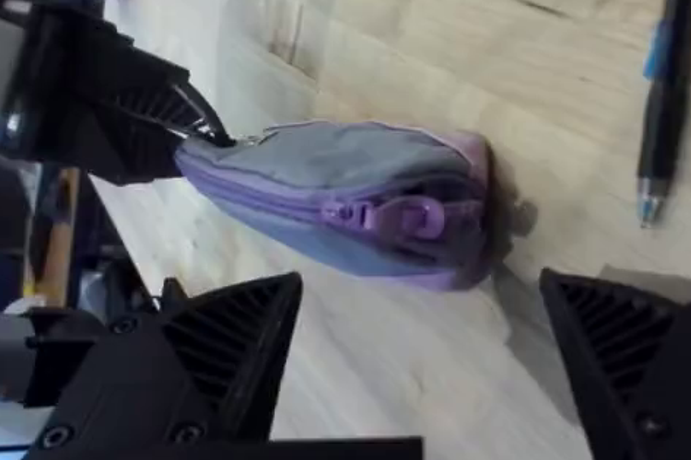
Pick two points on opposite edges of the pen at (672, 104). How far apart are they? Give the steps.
Real size ≈ 1.5 cm
Edges: (648, 100), (687, 107)
Size in pixels = √((687 − 648)² + (107 − 100)²) = 40 px
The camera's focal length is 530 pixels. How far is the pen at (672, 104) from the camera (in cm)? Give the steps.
Distance = focal length × real size / size in pixels = 530 × 1.5 / 40 = 19.9 cm
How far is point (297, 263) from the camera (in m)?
0.415
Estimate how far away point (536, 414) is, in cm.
25.5
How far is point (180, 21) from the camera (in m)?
0.589
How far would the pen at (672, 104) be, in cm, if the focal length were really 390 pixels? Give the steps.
Distance = focal length × real size / size in pixels = 390 × 1.5 / 40 = 14.6 cm
